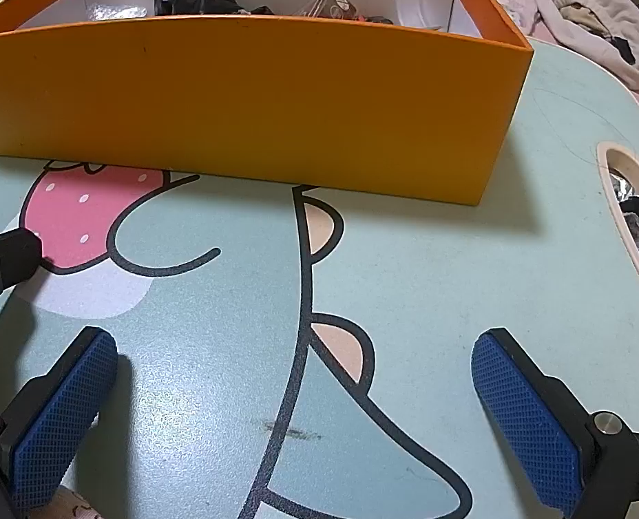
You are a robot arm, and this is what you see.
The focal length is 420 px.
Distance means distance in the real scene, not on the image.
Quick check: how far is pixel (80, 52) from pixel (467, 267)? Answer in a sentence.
Pixel (467, 267) lies at a distance from pixel (80, 52) of about 153 mm.
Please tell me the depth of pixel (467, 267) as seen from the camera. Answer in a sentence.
The range from the camera to pixel (467, 267) is 137 mm.
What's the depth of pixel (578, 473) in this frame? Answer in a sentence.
The camera is separated from pixel (578, 473) by 59 mm.
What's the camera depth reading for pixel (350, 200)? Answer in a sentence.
From the viewpoint of this photo, pixel (350, 200) is 153 mm away.
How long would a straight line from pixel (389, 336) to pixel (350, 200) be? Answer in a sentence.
Measured in 3D, the distance from pixel (389, 336) to pixel (350, 200) is 55 mm.
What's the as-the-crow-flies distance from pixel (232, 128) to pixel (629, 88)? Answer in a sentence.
Pixel (232, 128) and pixel (629, 88) sit about 702 mm from each other.
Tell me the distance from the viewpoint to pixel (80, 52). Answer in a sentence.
Pixel (80, 52) sits 117 mm from the camera.
